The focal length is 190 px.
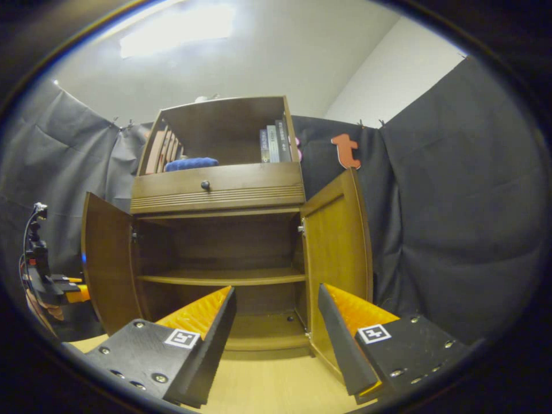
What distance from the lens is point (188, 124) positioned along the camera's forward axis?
2.576ft

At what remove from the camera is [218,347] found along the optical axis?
77mm

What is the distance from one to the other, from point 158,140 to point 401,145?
1.462 m

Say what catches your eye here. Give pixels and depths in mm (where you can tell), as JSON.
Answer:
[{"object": "light wooden floor", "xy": [272, 385]}, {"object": "shoe cabinet", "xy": [218, 187], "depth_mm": 508}, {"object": "folded cloth", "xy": [191, 164], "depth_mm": 548}]

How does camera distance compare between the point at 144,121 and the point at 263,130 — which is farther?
the point at 144,121

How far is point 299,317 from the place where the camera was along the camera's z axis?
2.143 feet

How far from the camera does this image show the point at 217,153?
984mm

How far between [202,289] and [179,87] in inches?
95.80

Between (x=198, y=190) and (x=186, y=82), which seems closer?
(x=198, y=190)

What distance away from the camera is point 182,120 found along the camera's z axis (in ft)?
2.442

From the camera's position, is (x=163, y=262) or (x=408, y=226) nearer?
(x=163, y=262)

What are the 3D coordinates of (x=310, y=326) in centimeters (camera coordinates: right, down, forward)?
(10.3, 39.1, 42.1)

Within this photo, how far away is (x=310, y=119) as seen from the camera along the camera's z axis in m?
1.102

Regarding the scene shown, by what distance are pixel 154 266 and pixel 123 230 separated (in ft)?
0.713

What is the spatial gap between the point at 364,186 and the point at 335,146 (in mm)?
332

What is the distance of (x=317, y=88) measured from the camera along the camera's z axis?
77.50 inches

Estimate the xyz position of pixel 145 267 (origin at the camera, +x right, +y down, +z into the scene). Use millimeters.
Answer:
(-437, 227, 473)

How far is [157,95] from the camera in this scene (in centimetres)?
156.5
